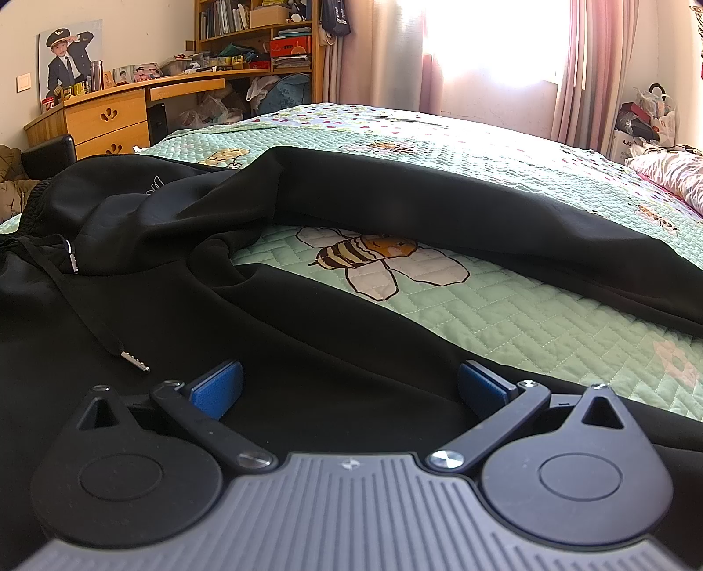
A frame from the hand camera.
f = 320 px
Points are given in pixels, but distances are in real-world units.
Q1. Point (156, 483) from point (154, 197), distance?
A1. Around 25.7 centimeters.

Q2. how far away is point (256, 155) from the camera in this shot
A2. Around 47.2 centimeters.

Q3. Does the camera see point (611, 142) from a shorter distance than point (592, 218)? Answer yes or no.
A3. No.

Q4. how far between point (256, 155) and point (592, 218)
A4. Around 46.2 centimeters.

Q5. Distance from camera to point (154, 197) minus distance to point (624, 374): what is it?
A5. Around 9.1 centimeters.

